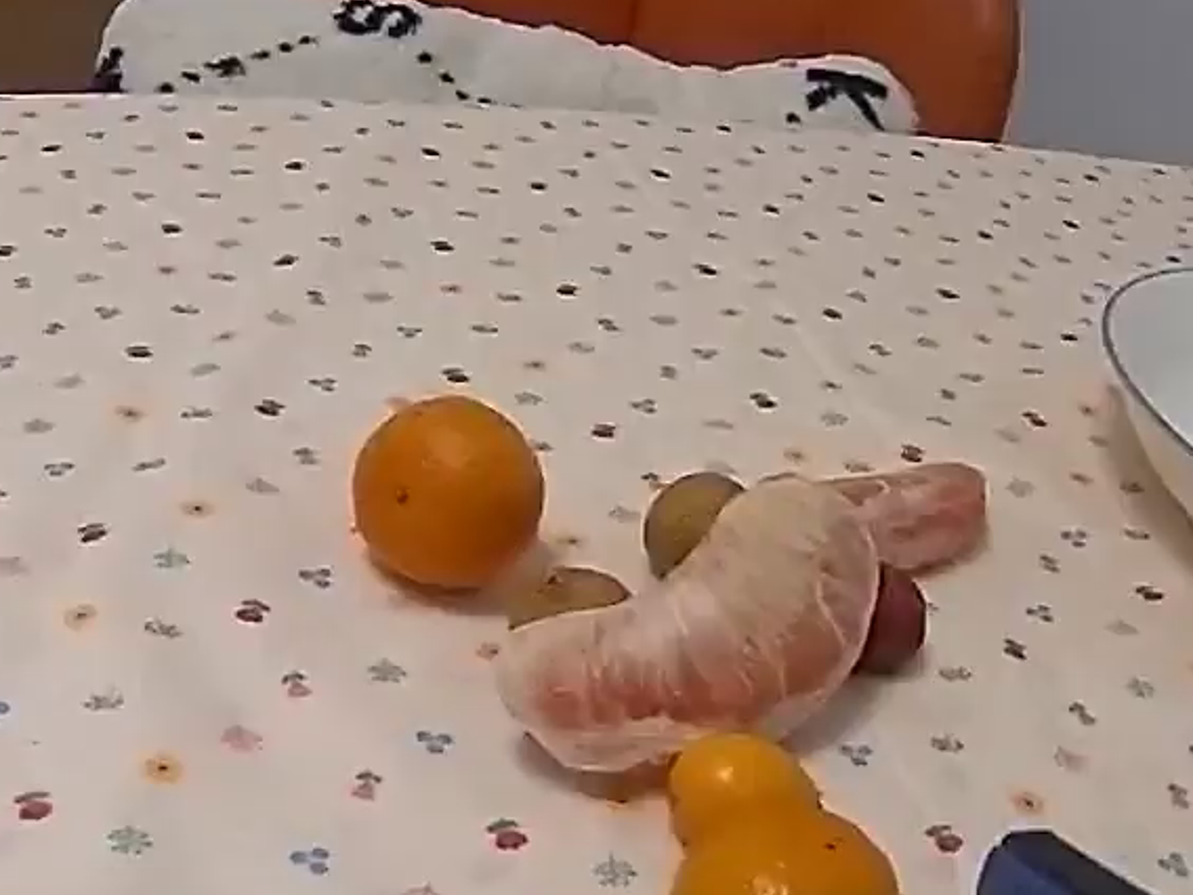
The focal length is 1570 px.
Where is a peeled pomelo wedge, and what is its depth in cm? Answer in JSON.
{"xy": [752, 629], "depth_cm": 30.6}
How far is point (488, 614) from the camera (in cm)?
34.4
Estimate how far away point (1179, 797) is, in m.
0.32
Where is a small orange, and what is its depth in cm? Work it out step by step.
Location: (448, 496)
Edge pixels: (378, 425), (513, 561)
Size in the image = √((513 − 378)² + (561 − 425)²) = 192 px
Actual size ≈ 4.1 cm
Depth = focal length × actual size / size in the image = 1570 × 4.1 / 192 = 33.5 cm
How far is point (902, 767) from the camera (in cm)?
31.7
